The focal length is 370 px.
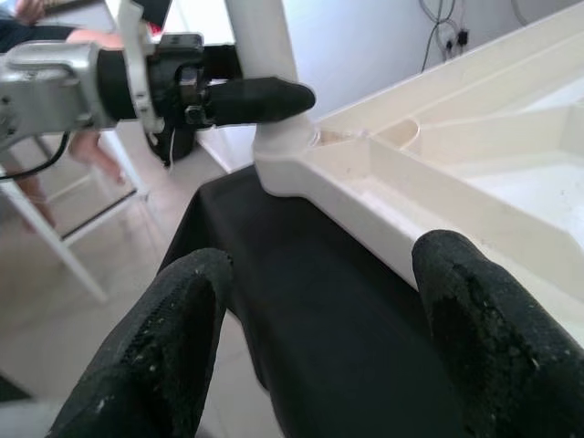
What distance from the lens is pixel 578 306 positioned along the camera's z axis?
0.15 meters

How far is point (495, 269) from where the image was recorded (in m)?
0.07

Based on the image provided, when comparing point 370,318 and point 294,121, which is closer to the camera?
point 370,318

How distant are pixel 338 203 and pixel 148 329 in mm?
185

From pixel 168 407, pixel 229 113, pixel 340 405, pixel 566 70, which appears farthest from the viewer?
pixel 566 70

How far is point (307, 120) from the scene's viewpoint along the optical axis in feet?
0.93

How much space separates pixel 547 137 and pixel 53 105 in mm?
326

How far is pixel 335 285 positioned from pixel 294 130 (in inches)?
4.69

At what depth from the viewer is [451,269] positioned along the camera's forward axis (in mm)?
77

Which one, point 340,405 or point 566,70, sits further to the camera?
point 566,70

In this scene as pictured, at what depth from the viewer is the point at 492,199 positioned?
18.6 centimetres

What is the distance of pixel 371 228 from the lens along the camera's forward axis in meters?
0.21

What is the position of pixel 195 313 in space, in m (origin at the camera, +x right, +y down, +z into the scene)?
(-0.019, 0.020, 0.075)

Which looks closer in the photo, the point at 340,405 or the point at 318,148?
the point at 340,405

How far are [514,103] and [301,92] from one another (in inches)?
7.75

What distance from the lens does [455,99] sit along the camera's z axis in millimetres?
305

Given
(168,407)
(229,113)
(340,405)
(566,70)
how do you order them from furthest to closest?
(566,70), (229,113), (340,405), (168,407)

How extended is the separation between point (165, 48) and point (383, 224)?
16.5cm

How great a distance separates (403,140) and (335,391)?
18.4 centimetres

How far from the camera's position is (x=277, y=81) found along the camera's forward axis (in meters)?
0.23

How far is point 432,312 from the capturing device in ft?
0.28

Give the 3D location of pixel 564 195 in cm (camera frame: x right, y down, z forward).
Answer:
(16.8, -1.2, 22.5)

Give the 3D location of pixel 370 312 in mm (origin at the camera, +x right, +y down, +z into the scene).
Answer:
(43, 53, 198)
